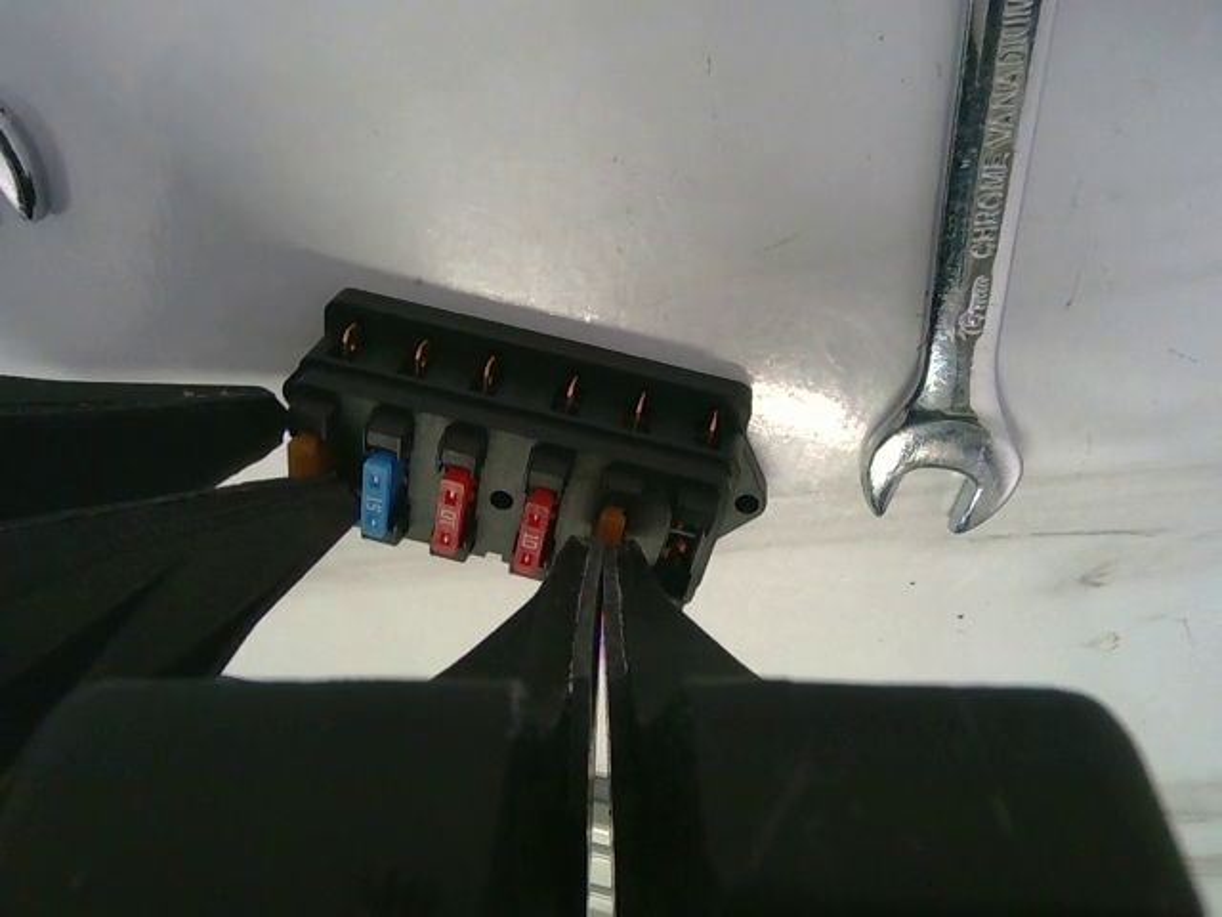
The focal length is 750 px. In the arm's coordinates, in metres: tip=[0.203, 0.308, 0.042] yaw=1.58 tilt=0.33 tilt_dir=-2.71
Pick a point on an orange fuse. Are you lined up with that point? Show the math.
Orange fuse: pixel (613, 520)
Spot straight below the gripper: (596, 524)
Offset right in the image ≈ 0.004 m
Offset up in the image ≈ 0.007 m
Image right, in the arm's axes = (cos(yaw), sin(yaw)) = (cos(1.58), sin(1.58)) = (-0.009, 1.000)
Image up, in the arm's axes = (-sin(yaw), cos(yaw)) = (-1.000, -0.009)
Move = offset right × image right + offset up × image up = 0.004 × (-0.009, 1.000) + 0.007 × (-1.000, -0.009) = (-0.007, 0.004) m
Goal = tip + move = (0.203, 0.308) + (-0.007, 0.004) = (0.196, 0.312) m
Length of the move = √((-0.007)² + 0.004²) = 0.008 m
Lined up (within 0.02 m)? 0.008 < 0.02, so yes
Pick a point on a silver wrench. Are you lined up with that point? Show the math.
Silver wrench: pixel (963, 251)
Spot straight below the gripper: (596, 524)
Offset right in the image ≈ 0.067 m
Offset up in the image ≈ 0.052 m
Image right, in the arm's axes = (cos(yaw), sin(yaw)) = (cos(1.58), sin(1.58)) = (-0.009, 1.000)
Image up, in the arm's axes = (-sin(yaw), cos(yaw)) = (-1.000, -0.009)
Move = offset right × image right + offset up × image up = 0.067 × (-0.009, 1.000) + 0.052 × (-1.000, -0.009) = (-0.053, 0.067) m
Goal = tip + move = (0.203, 0.308) + (-0.053, 0.067) = (0.150, 0.375) m
Length of the move = √((-0.053)² + 0.067²) = 0.085 m
Lined up (within 0.02 m)? 0.085 ≥ 0.02, so no
